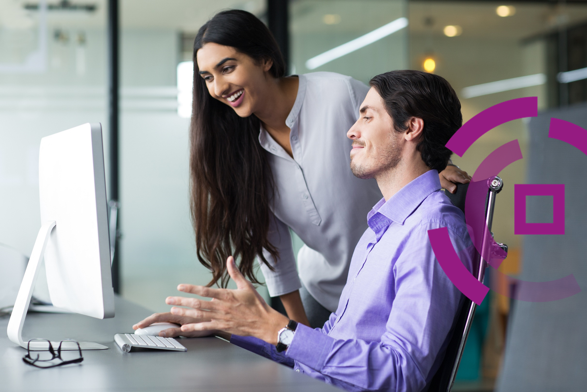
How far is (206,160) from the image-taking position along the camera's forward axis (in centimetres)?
181

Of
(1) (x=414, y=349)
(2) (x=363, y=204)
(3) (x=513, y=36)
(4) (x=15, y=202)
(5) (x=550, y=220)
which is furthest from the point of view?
(3) (x=513, y=36)

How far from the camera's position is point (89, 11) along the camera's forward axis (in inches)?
151

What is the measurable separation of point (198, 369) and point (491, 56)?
4.45 meters

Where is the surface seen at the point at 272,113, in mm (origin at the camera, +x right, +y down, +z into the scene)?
(-63, -251, 1758)

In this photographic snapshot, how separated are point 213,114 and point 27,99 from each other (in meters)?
2.39

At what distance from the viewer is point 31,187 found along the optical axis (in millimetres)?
3678

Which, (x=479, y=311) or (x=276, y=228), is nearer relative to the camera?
(x=276, y=228)

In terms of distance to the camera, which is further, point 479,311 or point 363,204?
point 479,311

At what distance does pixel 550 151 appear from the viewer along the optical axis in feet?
7.21

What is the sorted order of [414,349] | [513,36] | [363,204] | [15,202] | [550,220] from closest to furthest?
[414,349] → [363,204] → [550,220] → [15,202] → [513,36]

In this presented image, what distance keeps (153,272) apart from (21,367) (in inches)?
115

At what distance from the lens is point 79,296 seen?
1.17 m

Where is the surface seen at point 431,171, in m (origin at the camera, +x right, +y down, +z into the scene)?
(0.31, -0.06, 1.29)

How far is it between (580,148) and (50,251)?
6.06ft

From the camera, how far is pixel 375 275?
3.95 feet

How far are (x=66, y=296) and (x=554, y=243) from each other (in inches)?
65.6

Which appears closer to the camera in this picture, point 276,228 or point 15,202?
point 276,228

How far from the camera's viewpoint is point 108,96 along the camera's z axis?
3869 mm

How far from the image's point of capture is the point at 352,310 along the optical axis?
1245 millimetres

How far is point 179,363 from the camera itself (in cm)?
105

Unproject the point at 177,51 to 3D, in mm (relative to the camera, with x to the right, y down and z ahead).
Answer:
(-801, -995, 3980)

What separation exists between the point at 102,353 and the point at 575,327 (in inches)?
63.4
